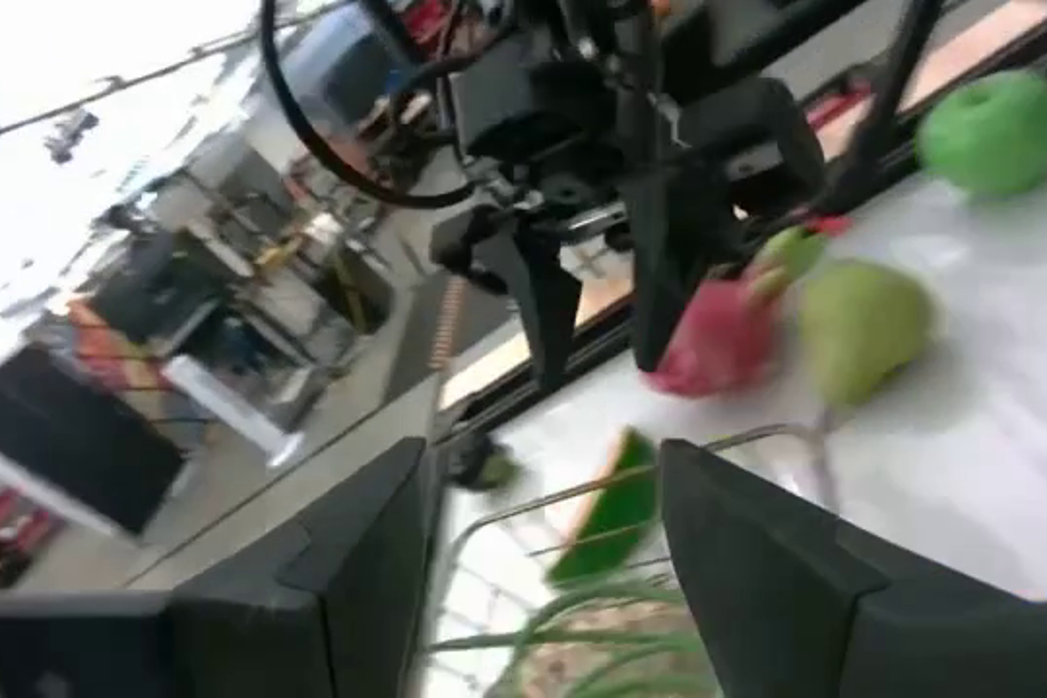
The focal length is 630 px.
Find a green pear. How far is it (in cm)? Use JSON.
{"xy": [863, 311], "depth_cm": 38.3}
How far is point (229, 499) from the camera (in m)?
4.13
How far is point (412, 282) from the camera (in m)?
4.63
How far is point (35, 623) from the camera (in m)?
0.04
